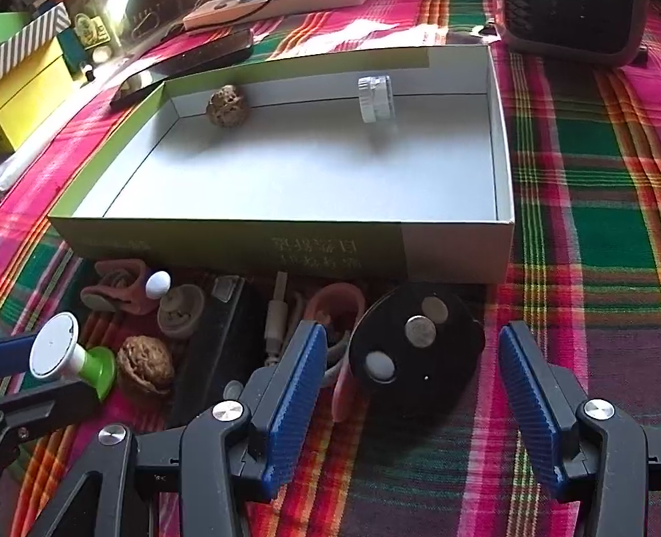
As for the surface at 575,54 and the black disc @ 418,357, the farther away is the surface at 575,54.
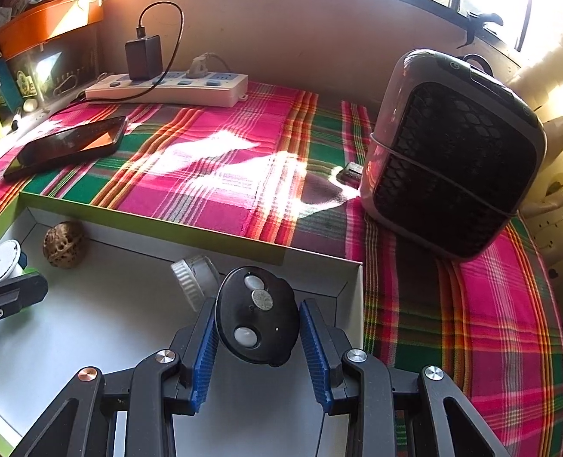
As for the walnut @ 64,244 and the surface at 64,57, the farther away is the surface at 64,57.
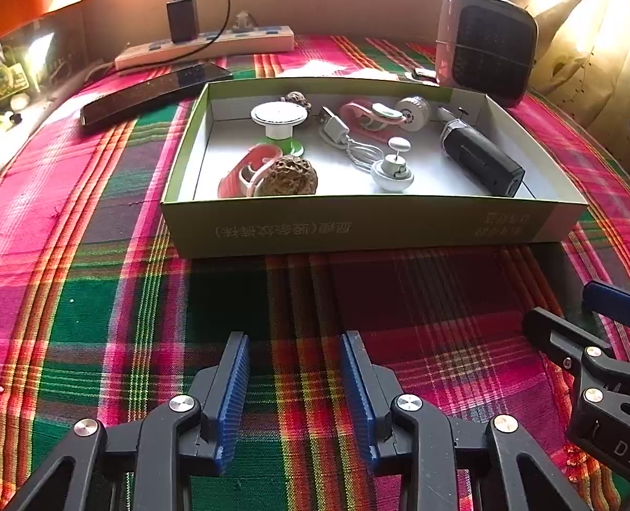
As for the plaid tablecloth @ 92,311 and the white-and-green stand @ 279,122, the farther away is the white-and-green stand.
